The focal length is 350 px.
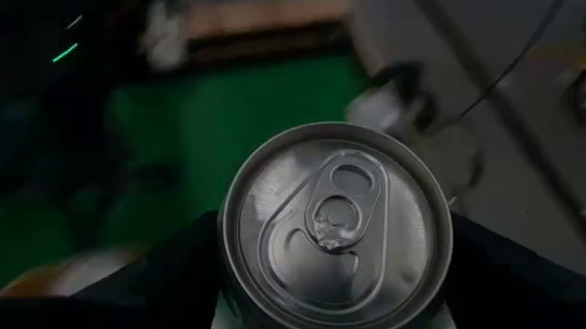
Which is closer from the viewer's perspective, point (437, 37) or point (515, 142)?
point (515, 142)

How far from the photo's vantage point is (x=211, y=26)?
0.634 meters

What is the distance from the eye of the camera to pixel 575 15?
2.189 m

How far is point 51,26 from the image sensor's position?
0.932ft

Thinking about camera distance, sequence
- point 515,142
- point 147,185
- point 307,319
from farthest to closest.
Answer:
1. point 515,142
2. point 147,185
3. point 307,319

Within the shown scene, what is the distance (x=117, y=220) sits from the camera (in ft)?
1.475

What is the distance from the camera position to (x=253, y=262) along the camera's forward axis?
8.3 centimetres

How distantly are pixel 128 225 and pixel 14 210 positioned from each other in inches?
6.21

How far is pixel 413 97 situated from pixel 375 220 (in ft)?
1.746

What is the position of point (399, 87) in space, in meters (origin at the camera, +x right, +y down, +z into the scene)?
(0.170, -0.123, 0.566)

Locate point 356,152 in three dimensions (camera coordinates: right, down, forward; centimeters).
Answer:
(1.7, -0.3, 9.4)

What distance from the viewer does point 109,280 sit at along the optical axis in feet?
0.210

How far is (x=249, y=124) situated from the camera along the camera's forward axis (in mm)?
540

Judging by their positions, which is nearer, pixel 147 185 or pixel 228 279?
pixel 228 279

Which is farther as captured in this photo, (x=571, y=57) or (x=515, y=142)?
(x=571, y=57)

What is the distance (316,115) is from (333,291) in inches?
19.08

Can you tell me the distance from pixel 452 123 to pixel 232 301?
186.7 centimetres

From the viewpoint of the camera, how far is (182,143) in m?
0.516

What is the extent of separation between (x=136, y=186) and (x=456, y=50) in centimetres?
201.2

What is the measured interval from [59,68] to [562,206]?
1847 millimetres

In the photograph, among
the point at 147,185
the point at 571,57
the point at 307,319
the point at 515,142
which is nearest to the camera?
the point at 307,319

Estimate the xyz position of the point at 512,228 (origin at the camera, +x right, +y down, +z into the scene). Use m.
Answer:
(0.902, 0.264, 1.458)

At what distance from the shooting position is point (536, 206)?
1519 mm
